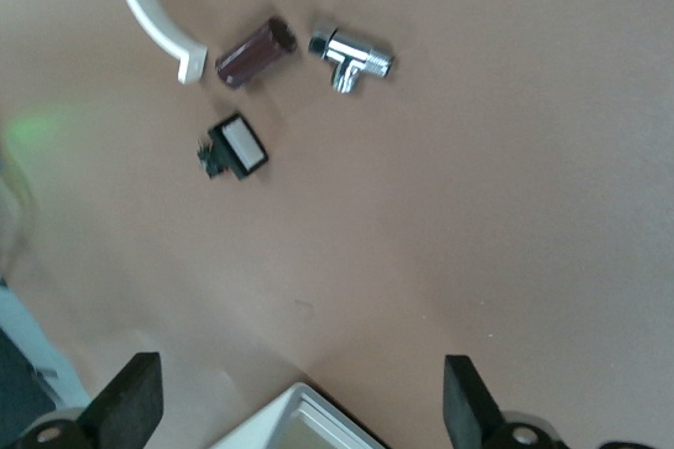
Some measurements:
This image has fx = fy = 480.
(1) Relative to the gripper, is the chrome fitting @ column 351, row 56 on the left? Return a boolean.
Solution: False
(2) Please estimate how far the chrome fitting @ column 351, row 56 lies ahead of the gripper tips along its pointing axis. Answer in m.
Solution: Around 0.181 m
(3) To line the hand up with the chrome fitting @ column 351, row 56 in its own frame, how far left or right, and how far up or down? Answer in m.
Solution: Right by 0.023 m and up by 0.146 m
